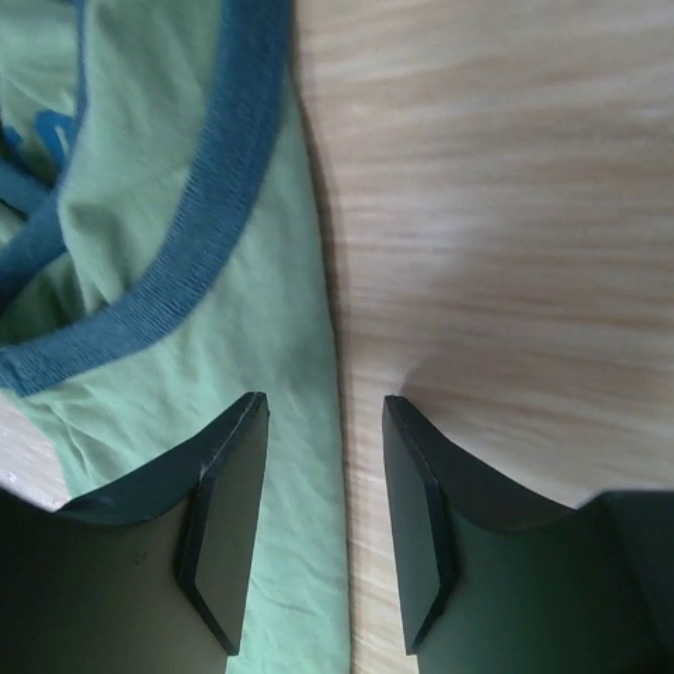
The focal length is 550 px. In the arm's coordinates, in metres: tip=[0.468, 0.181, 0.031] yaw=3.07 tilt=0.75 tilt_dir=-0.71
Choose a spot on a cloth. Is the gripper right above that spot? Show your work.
Cloth: at (113, 143)
Going straight down, the gripper lands at: (342, 388)
Gap right in the picture ~ -0.042 m
Gap up in the picture ~ 0.066 m
Picture right, in the arm's axes = (cos(yaw), sin(yaw)) = (cos(3.07), sin(3.07)) = (-0.997, 0.072)
Picture up, in the arm's axes = (-sin(yaw), cos(yaw)) = (-0.072, -0.997)
Move = gap right * picture right + gap up * picture up = -0.042 * (-0.997, 0.072) + 0.066 * (-0.072, -0.997) = (0.037, -0.069) m
Target = tip + move = (0.468, 0.181) + (0.037, -0.069) = (0.505, 0.112) m
Distance to move = sqrt(0.037**2 + (-0.069)**2) = 0.078 m
Lined up (within 0.02 m)? 0.078 >= 0.02, so no
